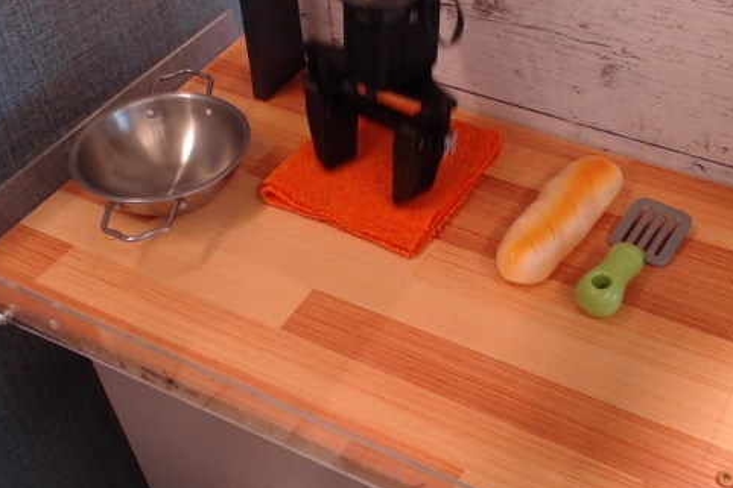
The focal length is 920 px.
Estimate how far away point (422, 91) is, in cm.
46.5
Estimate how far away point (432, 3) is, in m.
0.473
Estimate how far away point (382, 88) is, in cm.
47.1
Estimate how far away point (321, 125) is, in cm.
51.1
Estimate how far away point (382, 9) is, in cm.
44.2
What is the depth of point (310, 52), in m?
0.499
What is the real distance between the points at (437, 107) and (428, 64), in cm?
4.1
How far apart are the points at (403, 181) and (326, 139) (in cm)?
5.9
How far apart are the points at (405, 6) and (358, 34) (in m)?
0.030
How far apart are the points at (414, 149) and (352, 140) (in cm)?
7.7
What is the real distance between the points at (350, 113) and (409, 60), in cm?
6.2
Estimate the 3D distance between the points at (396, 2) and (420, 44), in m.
0.041
